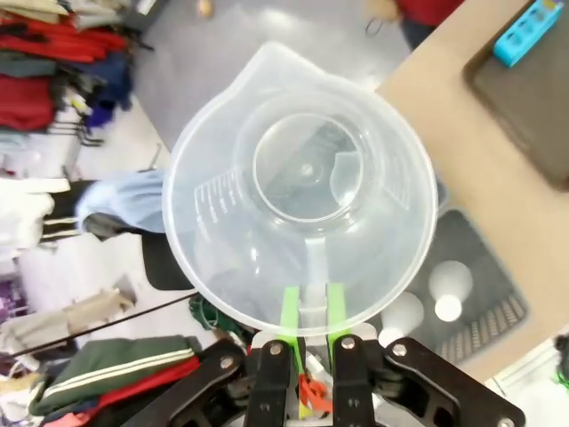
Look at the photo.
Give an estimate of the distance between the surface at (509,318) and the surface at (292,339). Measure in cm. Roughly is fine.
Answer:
48cm
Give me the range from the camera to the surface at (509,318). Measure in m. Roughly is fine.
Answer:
0.41m
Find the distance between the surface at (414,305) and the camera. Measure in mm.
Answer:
554mm
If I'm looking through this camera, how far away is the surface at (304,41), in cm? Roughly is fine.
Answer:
158cm
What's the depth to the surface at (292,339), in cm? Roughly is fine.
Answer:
11cm
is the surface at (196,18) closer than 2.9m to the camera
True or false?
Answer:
true
